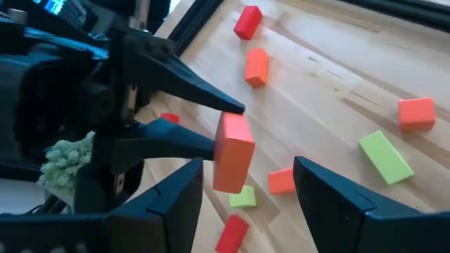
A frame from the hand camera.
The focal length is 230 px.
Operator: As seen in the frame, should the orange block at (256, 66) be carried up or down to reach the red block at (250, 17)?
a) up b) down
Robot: a)
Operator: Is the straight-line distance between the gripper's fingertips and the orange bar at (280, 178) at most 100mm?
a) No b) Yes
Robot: a)
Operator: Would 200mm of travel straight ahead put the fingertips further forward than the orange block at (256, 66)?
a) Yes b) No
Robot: b)
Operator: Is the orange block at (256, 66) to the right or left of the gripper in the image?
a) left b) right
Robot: b)
